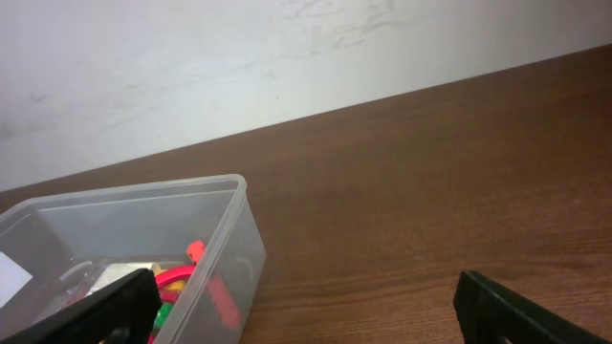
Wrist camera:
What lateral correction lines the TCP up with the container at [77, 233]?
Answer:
left by 0.286 metres
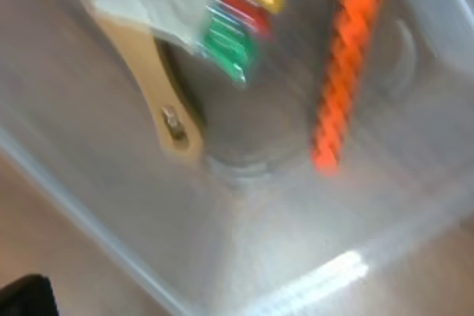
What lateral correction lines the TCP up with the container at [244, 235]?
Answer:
left by 0.022 metres
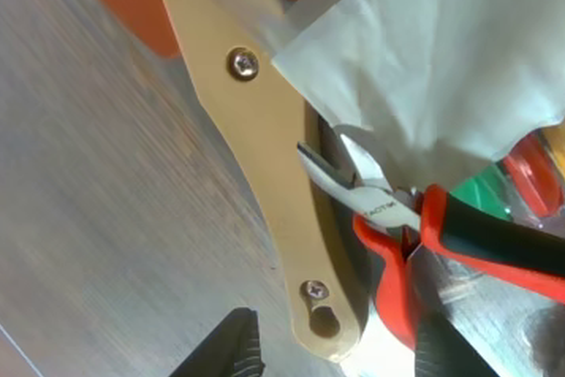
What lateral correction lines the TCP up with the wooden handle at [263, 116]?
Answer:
left by 0.020 metres
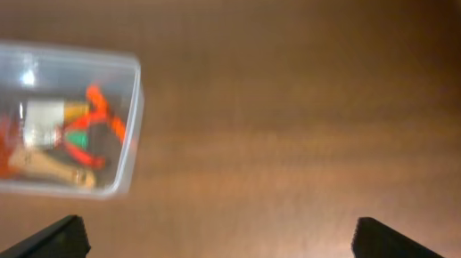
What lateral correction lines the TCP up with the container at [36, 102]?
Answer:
left by 0.270 metres
